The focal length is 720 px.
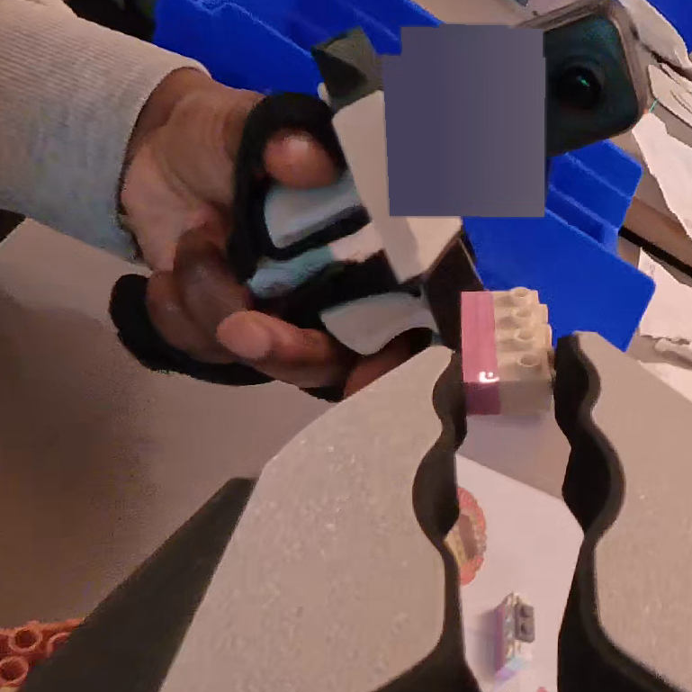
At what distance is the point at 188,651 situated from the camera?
0.075 meters

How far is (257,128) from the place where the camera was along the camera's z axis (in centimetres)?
20.6

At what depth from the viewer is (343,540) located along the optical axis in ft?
0.278

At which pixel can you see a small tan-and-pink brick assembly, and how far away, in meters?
(502, 352), 0.131 meters

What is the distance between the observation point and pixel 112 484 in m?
0.293
